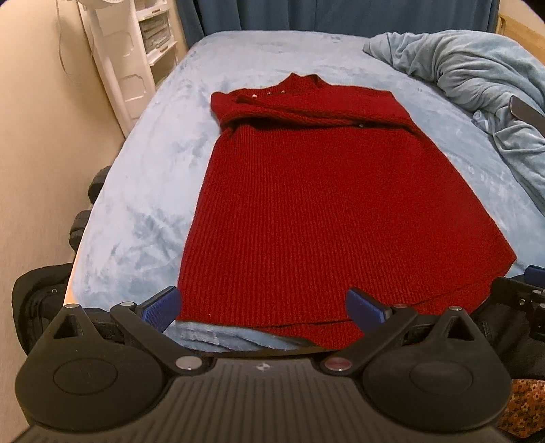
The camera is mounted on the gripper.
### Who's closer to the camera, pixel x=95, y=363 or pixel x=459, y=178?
Pixel x=95, y=363 sits closer.

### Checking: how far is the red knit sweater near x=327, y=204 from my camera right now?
Looks like 0.349m.

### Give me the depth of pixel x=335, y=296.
That's 0.271m.

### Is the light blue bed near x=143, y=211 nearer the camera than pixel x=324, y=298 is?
no

